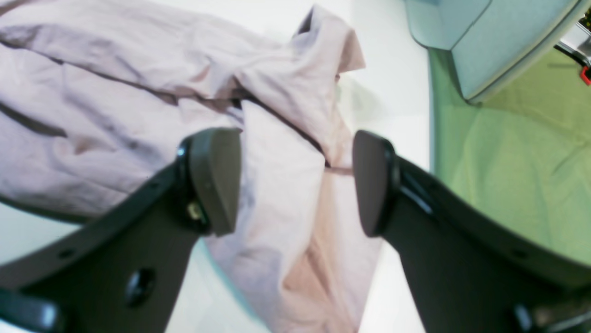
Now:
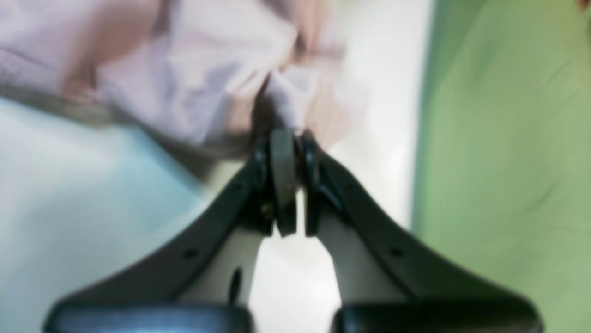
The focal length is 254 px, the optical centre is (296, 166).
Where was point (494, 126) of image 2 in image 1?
[512, 214]
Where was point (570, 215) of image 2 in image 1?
out of view
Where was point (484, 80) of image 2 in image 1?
[495, 170]
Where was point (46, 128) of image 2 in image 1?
hidden
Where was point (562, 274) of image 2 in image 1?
out of view
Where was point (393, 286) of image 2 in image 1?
on the gripper
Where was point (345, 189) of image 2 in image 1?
on the gripper
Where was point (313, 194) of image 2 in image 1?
on the gripper
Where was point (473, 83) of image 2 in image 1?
[485, 173]
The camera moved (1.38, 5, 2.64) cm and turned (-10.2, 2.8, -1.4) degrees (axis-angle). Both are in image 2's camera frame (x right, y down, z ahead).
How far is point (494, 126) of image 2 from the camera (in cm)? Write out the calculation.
Match in image 1: (512, 214)
Lens distortion: small
Corrected for the turn = (512, 214) rotated by (10.2, -2.8, 1.4) degrees = (487, 172)
Shift in y = 172 - 126 = 46 px
Pixels from centre = 172 - 166 = 6 px
Depth = (focal length * move down - pixels from centre * move ahead) / shift = (254 * 5 - 6 * 2.64) / 46 = (1270 - 15.84) / 46 = 1254.16 / 46 = 27.3 cm
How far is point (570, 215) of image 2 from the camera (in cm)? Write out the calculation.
Match in image 1: out of view, so can't triangulate
Depth by eye ≈ 27.3 cm
